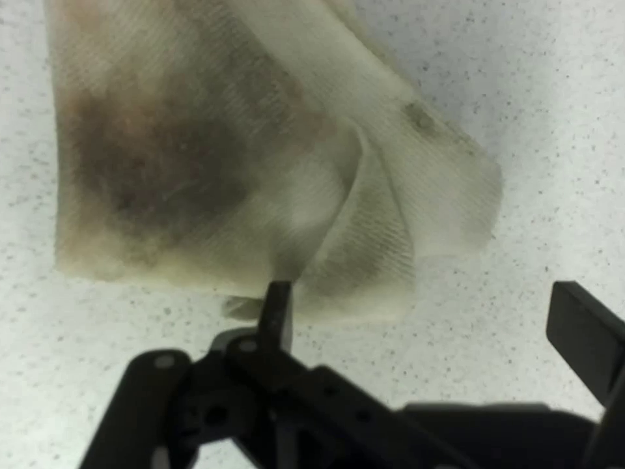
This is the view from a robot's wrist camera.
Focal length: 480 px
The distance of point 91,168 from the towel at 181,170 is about 1 inch.
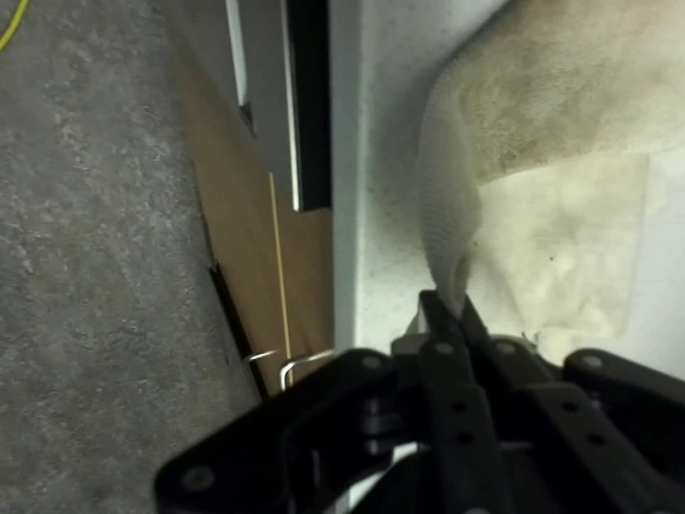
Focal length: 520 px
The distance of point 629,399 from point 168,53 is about 41 inches.
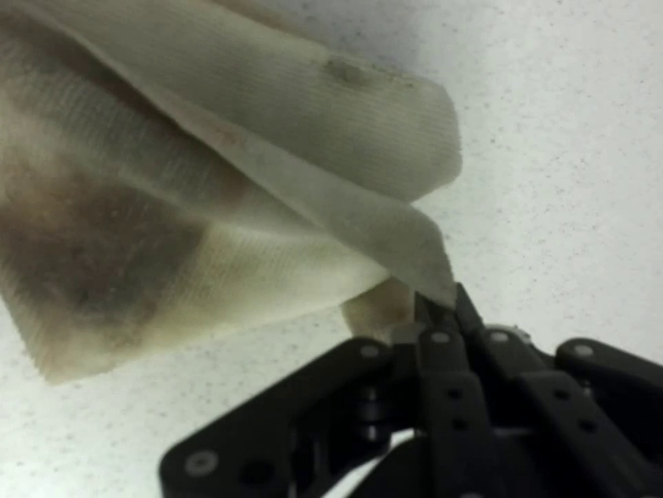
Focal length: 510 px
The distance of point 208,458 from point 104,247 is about 4 inches.
